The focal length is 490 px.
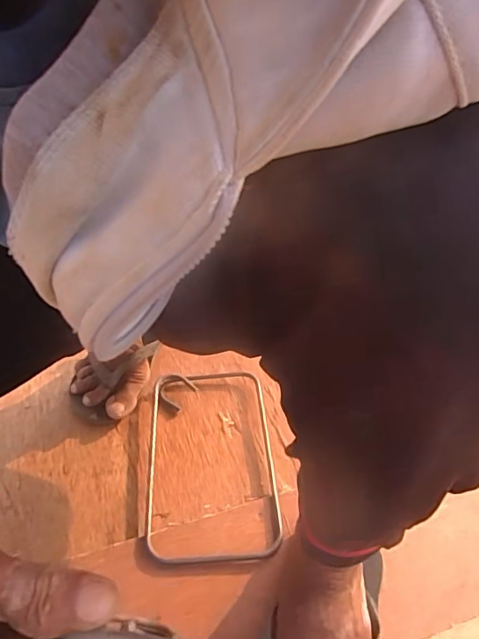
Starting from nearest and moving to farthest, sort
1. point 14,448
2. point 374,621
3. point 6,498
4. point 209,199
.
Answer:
point 209,199, point 374,621, point 6,498, point 14,448

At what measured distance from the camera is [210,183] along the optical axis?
10.1 centimetres

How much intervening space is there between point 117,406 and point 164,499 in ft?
0.451

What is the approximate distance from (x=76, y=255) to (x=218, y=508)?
1.591ft

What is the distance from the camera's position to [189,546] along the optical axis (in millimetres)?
508

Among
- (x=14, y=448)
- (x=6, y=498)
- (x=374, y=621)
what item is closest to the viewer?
(x=374, y=621)

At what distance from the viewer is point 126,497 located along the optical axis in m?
0.552

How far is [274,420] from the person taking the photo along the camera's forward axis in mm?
646

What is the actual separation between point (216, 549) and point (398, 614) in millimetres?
183

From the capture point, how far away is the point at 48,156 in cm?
11.7

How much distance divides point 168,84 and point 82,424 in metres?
0.586

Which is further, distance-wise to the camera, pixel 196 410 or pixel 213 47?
pixel 196 410

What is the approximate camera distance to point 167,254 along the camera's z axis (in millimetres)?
105

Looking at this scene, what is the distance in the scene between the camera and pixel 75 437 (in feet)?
2.025

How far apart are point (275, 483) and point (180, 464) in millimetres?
116

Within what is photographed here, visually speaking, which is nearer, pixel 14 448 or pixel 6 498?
pixel 6 498

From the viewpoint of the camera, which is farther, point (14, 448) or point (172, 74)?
point (14, 448)

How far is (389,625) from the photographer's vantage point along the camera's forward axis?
452 mm

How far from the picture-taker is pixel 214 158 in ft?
0.336

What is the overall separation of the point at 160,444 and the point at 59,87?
53.6cm

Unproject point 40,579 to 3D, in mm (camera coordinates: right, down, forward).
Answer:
(-79, 103, 195)

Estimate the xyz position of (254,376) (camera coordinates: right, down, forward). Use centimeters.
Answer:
(2.2, 8.1, 69.6)

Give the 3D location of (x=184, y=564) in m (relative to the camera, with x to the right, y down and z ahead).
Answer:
(-0.054, 0.243, 0.491)
